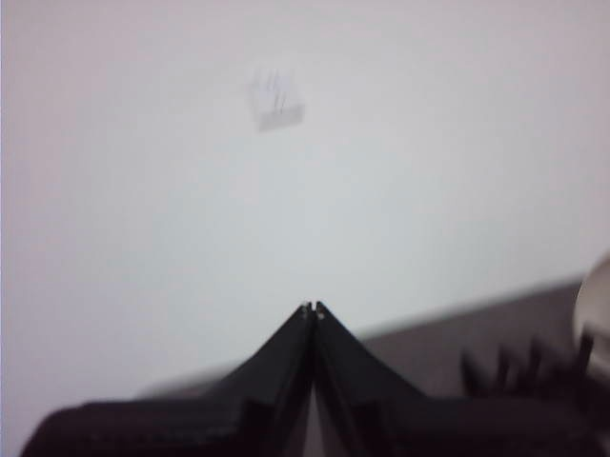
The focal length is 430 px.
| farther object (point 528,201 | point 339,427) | point 528,201 |
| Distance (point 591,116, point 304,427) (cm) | 94.5 |
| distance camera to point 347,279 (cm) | 85.5 |
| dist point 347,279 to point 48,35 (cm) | 69.0 |
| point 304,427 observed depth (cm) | 12.0 |
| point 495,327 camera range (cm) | 78.4 |
